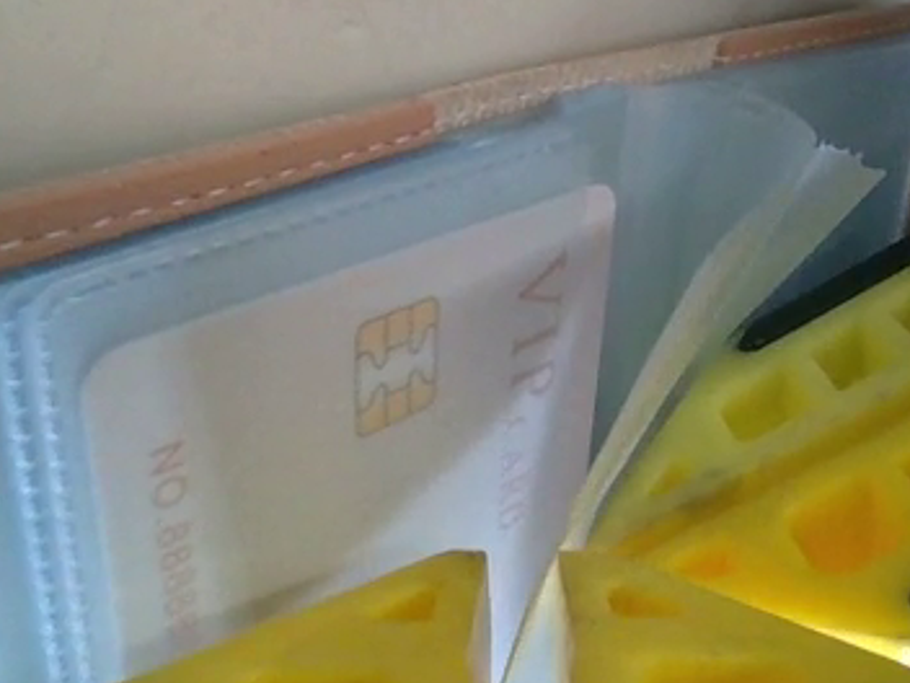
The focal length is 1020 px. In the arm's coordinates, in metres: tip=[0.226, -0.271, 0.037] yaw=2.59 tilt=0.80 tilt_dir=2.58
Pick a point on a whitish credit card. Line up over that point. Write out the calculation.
Whitish credit card: at (272, 407)
Spot straight below the gripper: (409, 519)
Gap right in the image ≈ -0.013 m
Gap up in the image ≈ 0.020 m
Image right, in the arm's axes = (cos(yaw), sin(yaw)) = (cos(2.59), sin(2.59)) = (-0.852, 0.524)
Image up, in the arm's axes = (-sin(yaw), cos(yaw)) = (-0.524, -0.852)
Move = gap right · image right + gap up · image up = -0.013 · (-0.852, 0.524) + 0.020 · (-0.524, -0.852) = (0.001, -0.024) m
Goal = tip + move = (0.226, -0.271) + (0.001, -0.024) = (0.227, -0.295) m
Length of the move = √(0.001² + (-0.024)²) = 0.024 m
Lined up to begin with (within 0.02 m)? 0.024 ≥ 0.02, so no
